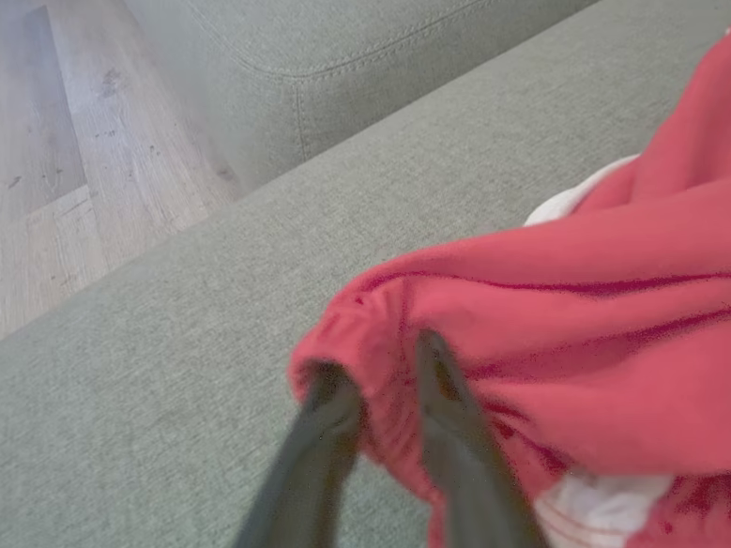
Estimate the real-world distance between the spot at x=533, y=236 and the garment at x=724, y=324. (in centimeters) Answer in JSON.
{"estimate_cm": 3.8}

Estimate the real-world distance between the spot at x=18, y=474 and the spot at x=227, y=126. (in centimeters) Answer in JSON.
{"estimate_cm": 35.6}

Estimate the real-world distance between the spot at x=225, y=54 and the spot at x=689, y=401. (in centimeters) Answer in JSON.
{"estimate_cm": 43.1}

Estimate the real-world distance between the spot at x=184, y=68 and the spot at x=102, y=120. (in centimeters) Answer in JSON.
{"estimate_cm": 67.6}

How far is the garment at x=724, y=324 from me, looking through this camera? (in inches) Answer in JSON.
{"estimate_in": 3.0}

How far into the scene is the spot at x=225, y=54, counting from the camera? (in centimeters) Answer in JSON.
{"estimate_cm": 40.8}

